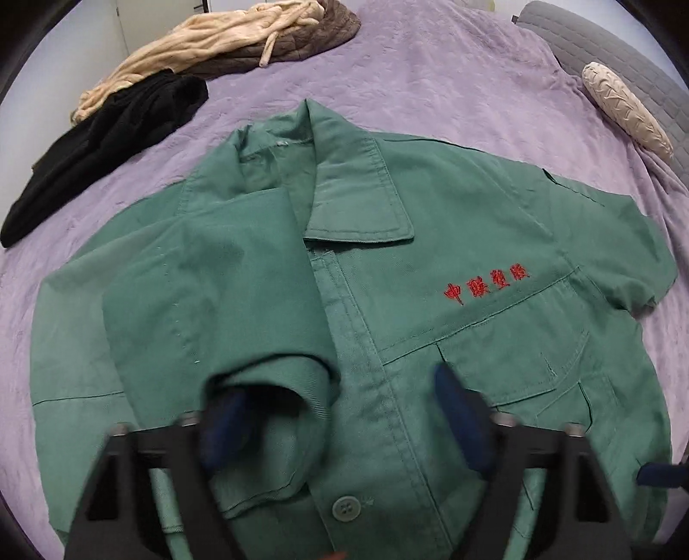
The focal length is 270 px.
Tell me the distance from the camera to the green jacket at 430,327. In centimetres, please. Leave out the unit. Answer: 15.3
whether the purple bedspread at 452,86 is farther from the viewer than the surface at 492,444
Reply YES or NO. Answer: YES
The surface at 528,110 — depth (centimetres)? Leave out the unit. Answer: 35.0
Identify the one closer to the camera: the surface at 501,121 or the surface at 554,198. Answer: surface at 554,198
Seen from the camera, which is farther off, the surface at 510,174 or the surface at 158,371? Answer: surface at 510,174
